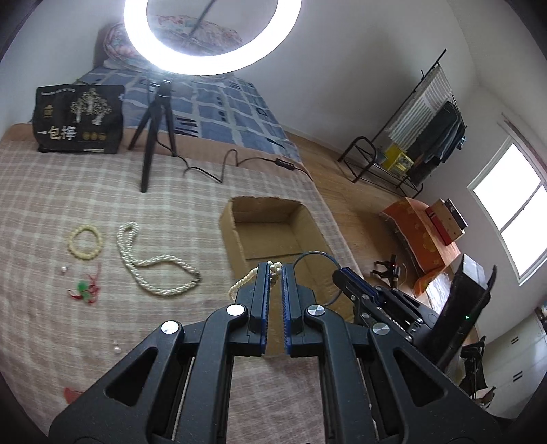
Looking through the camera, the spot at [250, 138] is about 67.7 centimetres away.
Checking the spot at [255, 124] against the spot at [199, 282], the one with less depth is the spot at [199, 282].
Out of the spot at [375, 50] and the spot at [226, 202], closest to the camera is the spot at [226, 202].
